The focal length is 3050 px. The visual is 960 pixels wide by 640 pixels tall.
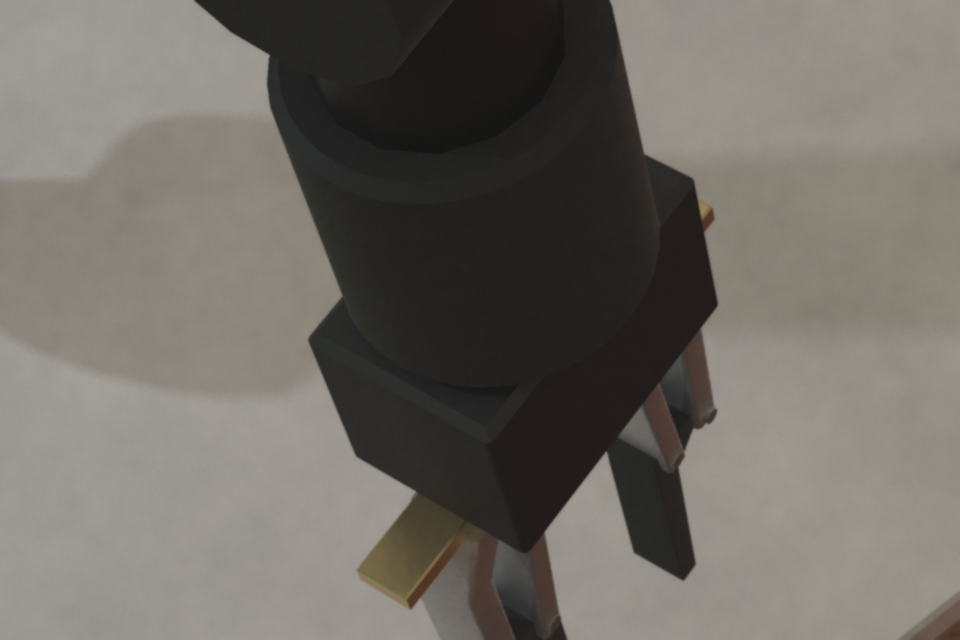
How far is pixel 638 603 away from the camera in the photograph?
3.351 feet

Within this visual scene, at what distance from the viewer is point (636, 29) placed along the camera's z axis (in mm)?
1125

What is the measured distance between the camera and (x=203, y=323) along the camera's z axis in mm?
1074

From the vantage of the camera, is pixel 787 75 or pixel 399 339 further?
pixel 787 75

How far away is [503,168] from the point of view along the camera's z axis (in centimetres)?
58.0

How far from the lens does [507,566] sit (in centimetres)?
72.8

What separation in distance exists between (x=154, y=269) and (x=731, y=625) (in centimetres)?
24.3

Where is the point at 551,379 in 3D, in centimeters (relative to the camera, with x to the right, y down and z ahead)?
(1.5, 1.3, 64.8)

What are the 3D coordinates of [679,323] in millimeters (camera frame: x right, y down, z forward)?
(45, 1, 691)

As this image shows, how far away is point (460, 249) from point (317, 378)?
47.3cm

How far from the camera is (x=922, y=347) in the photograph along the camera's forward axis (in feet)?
3.485

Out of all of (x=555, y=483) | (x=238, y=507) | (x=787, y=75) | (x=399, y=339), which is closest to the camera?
(x=399, y=339)

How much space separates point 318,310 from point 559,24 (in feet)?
1.633

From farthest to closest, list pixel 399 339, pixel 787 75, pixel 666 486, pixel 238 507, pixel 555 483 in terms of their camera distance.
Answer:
pixel 787 75
pixel 238 507
pixel 666 486
pixel 555 483
pixel 399 339

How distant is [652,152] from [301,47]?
1.856 ft

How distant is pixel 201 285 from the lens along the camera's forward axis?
1.081m

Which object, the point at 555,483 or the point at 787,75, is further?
the point at 787,75

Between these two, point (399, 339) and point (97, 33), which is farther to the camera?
point (97, 33)

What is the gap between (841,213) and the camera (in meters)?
1.088

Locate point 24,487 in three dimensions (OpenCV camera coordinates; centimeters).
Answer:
(-15.6, 5.8, 104.7)

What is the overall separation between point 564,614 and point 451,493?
350mm

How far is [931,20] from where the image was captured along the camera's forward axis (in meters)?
1.124
